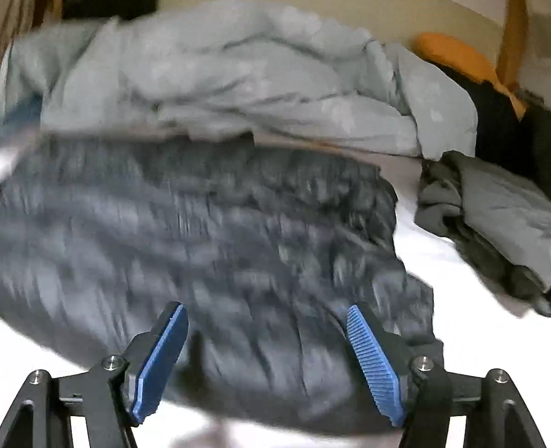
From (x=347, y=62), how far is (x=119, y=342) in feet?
2.541

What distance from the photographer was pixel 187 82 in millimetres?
517

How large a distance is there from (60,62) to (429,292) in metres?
0.970

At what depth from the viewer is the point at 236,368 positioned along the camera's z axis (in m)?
0.130

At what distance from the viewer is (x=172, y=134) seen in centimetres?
53.5

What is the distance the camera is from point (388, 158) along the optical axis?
0.541 metres

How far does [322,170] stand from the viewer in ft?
0.983

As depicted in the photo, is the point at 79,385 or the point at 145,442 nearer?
the point at 79,385

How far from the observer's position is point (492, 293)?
24.4 cm

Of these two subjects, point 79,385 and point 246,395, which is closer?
point 79,385

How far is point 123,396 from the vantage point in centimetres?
5.9

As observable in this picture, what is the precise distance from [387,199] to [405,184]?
7.78 inches

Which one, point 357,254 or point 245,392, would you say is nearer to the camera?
point 245,392

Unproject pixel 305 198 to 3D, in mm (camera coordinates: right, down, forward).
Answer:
(29, -25, 276)

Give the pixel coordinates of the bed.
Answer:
[476,336]

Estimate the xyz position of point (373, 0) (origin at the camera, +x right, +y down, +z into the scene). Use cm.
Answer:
(37.6, -85.1, 77.8)

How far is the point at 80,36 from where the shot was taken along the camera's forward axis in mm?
572

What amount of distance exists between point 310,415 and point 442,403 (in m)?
0.095
